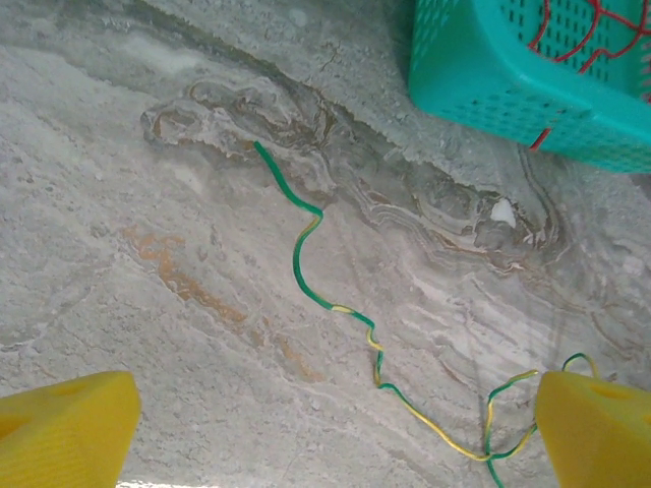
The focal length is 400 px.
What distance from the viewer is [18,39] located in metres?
0.180

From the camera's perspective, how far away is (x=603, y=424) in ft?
0.236

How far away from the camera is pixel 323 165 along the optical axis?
0.744 feet

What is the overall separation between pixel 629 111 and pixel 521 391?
181 mm

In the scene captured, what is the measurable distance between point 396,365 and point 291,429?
2.69 inches

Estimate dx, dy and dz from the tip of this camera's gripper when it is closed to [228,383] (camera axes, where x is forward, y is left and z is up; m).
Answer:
(0.105, 0.052, -0.034)

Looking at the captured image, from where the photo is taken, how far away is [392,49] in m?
0.250

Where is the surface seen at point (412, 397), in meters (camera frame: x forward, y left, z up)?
(0.232, -0.048, -0.089)

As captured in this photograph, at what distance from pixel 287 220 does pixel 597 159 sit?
0.220m

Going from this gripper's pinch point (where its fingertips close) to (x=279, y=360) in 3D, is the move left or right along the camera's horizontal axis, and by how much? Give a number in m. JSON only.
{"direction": "left", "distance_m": 0.028}

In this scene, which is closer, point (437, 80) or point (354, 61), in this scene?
point (437, 80)

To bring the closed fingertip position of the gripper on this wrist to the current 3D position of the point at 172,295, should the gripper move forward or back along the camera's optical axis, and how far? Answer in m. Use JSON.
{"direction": "forward", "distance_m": 0.100}

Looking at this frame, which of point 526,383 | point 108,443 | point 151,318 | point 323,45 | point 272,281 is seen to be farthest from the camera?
point 526,383

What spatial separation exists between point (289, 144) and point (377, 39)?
9.4 centimetres

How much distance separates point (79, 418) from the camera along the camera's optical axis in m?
0.075

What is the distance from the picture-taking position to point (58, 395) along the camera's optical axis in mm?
77

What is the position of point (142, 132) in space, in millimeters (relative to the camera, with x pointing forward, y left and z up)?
(195, 92, 55)

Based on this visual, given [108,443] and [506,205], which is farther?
[506,205]

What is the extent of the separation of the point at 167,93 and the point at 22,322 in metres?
0.125

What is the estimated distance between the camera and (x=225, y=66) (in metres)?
0.212

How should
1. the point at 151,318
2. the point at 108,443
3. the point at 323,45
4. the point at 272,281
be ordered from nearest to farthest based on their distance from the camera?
1. the point at 108,443
2. the point at 151,318
3. the point at 272,281
4. the point at 323,45

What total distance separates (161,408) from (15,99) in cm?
15.6

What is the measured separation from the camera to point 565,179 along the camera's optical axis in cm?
29.3

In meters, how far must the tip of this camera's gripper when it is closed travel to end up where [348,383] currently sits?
0.134

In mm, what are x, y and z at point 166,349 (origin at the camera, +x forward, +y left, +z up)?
(189, 78, -50)

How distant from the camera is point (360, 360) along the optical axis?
0.223 m
